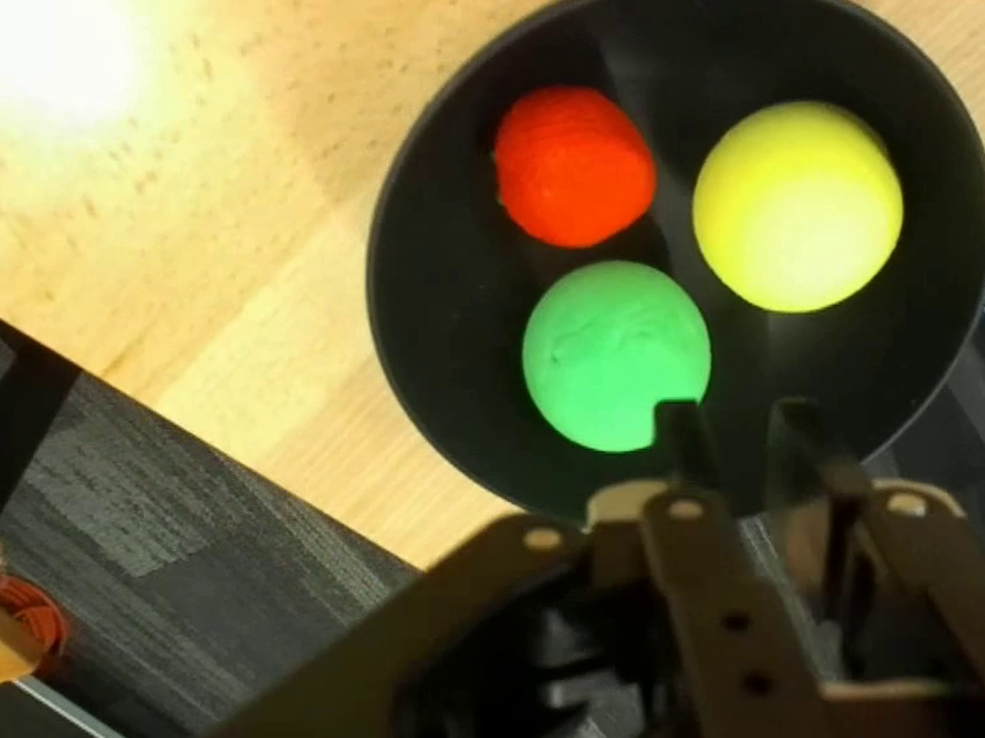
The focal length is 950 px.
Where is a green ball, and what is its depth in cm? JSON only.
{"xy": [614, 356], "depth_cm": 27.3}
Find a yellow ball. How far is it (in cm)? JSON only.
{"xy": [798, 208], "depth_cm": 25.3}
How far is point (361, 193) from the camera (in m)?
0.30
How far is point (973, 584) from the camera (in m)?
0.10
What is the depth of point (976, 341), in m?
1.43
